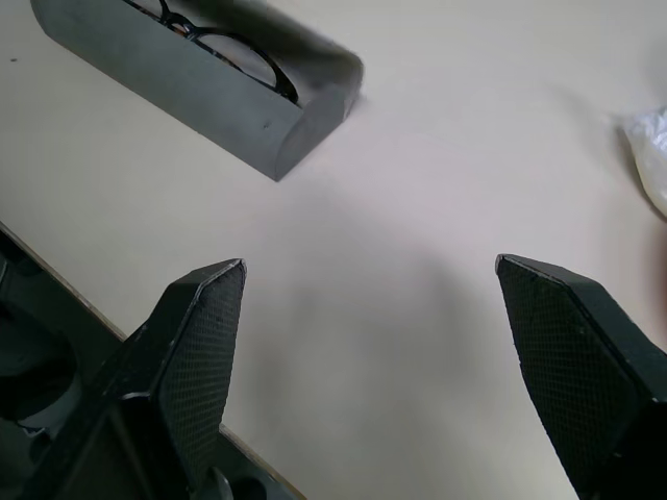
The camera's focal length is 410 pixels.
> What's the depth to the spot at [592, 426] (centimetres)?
6.4 cm
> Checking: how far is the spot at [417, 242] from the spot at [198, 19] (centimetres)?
18.3 cm
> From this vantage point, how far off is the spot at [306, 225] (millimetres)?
176 mm
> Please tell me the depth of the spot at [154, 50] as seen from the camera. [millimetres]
184 mm
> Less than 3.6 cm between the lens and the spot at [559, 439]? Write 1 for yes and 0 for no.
0
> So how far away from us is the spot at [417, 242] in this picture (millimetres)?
176 mm
